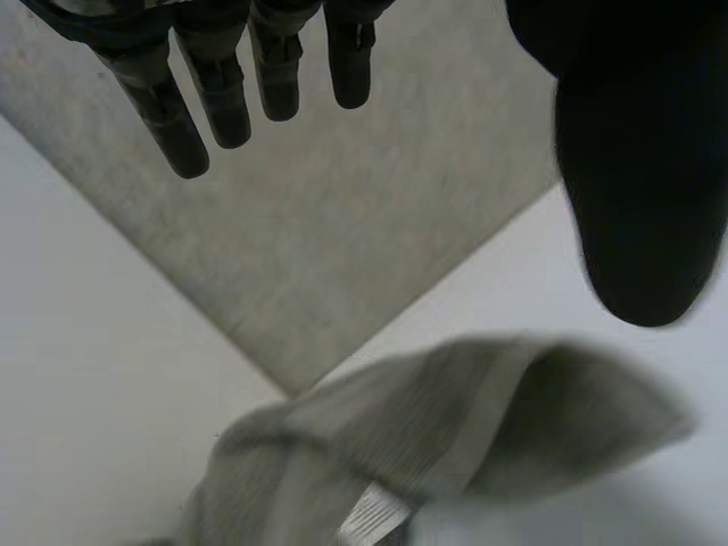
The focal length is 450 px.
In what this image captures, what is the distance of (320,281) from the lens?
60.0 cm

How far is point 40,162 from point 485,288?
1.806 feet

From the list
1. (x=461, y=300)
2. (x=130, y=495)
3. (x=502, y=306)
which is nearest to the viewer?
(x=130, y=495)

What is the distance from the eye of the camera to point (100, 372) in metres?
0.40

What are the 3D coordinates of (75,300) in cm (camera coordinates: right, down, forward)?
(-28.8, 2.4, 44.0)

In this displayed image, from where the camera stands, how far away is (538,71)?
55.1 centimetres

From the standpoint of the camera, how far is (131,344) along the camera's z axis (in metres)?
0.45

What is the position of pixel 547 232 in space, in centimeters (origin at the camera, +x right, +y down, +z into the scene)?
(19.7, -4.8, 48.0)

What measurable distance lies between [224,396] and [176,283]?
0.18m

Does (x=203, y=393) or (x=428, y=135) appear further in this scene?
(x=428, y=135)

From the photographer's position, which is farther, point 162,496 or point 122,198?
point 122,198

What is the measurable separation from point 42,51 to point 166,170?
18.8 centimetres

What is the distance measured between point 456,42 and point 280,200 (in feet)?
0.95

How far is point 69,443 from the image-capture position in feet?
1.10

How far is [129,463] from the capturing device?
35.3 cm

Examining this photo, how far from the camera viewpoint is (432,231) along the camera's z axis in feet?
1.94

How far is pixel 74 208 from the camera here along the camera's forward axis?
532 millimetres
